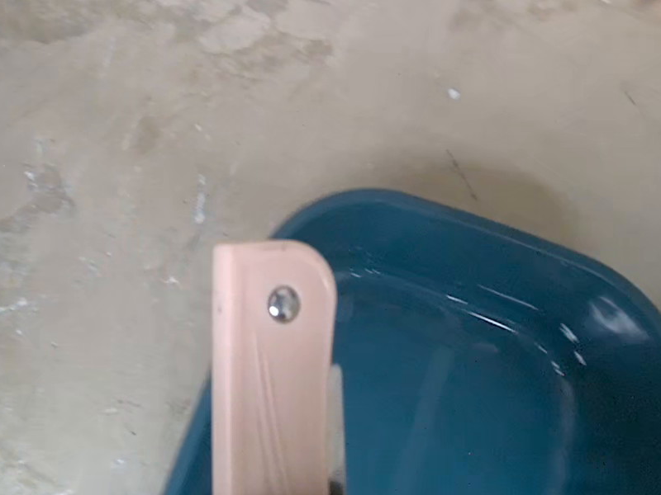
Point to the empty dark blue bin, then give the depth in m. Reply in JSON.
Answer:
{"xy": [420, 223], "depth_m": 0.231}

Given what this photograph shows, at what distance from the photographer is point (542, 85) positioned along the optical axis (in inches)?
12.95

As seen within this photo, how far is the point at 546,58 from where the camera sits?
1.099 feet

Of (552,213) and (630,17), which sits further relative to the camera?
(630,17)

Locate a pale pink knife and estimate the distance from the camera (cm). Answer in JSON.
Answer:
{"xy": [274, 421], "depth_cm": 9.2}

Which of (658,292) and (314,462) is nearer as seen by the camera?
(314,462)

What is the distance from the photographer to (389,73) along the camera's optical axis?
0.324 m

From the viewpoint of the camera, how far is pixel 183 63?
315 millimetres

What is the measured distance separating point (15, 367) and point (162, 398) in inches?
2.93

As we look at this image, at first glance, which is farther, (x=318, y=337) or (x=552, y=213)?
(x=552, y=213)

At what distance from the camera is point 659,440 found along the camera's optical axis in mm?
218

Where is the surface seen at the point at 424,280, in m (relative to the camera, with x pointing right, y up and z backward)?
(0.042, -0.014, -0.272)

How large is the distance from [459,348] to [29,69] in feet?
0.909

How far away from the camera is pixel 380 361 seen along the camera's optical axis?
0.268 metres

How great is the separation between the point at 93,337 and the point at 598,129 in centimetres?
28.7

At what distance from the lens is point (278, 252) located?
95mm

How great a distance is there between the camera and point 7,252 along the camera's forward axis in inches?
10.74

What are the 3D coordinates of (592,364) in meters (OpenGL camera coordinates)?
(0.109, -0.046, -0.254)
